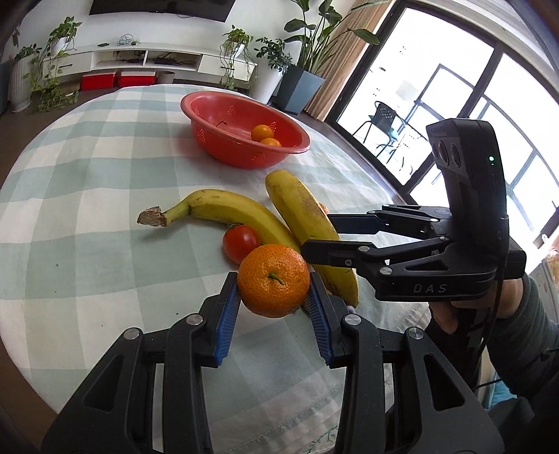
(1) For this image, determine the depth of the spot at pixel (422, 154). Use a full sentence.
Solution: Along the camera's viewing axis, the spot at pixel (422, 154) is 212.7 cm out.
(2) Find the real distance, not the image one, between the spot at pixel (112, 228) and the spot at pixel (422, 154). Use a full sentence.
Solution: Taking depth into account, the spot at pixel (112, 228) and the spot at pixel (422, 154) are 294.5 cm apart.
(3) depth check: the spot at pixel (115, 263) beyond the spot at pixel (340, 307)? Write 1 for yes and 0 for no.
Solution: 1
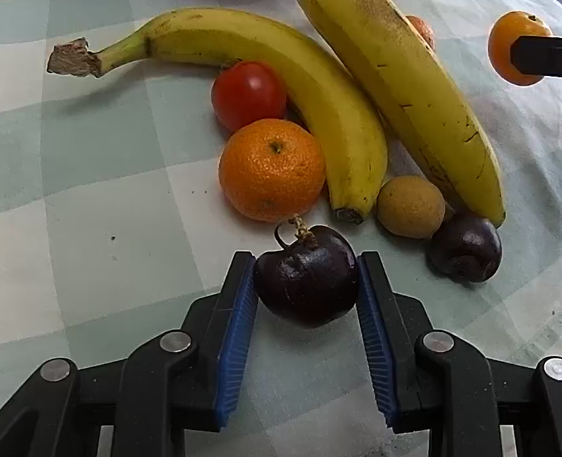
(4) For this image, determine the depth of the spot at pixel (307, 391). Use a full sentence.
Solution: Along the camera's viewing axis, the spot at pixel (307, 391) is 12.8 cm out.
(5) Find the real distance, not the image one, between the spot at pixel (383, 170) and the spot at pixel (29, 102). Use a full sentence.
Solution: Taking depth into account, the spot at pixel (383, 170) and the spot at pixel (29, 102) are 16.8 cm apart.
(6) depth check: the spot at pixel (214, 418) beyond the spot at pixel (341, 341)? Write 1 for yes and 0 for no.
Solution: 0
